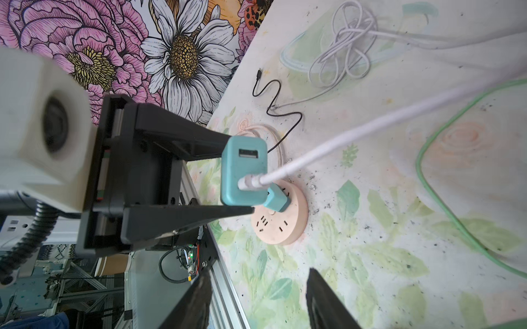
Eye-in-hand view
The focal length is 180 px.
Which wording, closer to or farther from, turns 'the teal plug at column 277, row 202 is ___ the lens than the teal charger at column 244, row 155' into an incorrect statement? Return JSON.
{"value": "closer to"}
Suppose a cable pulls the teal charger and the teal plug toward the lens at the same speed. Does the teal charger arrive first? Return JSON.
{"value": "yes"}
